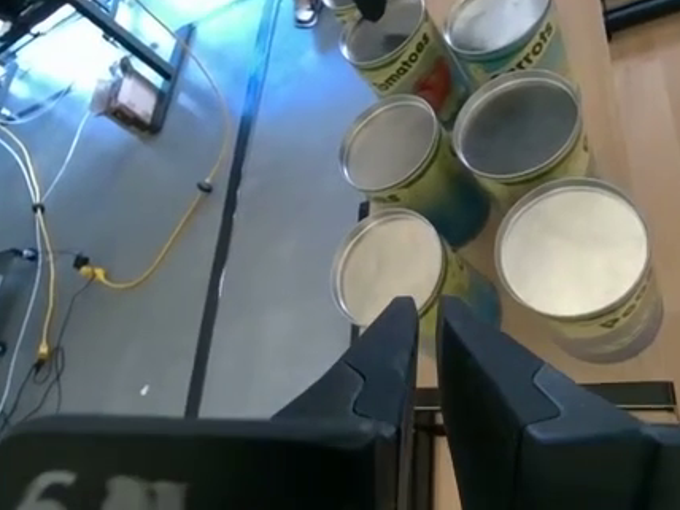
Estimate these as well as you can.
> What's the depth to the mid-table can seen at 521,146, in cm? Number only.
26.7
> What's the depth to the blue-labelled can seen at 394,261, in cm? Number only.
27.5
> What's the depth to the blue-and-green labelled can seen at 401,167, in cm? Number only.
30.3
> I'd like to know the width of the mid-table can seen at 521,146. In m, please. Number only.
0.065
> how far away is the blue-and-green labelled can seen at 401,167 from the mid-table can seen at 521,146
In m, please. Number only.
0.071
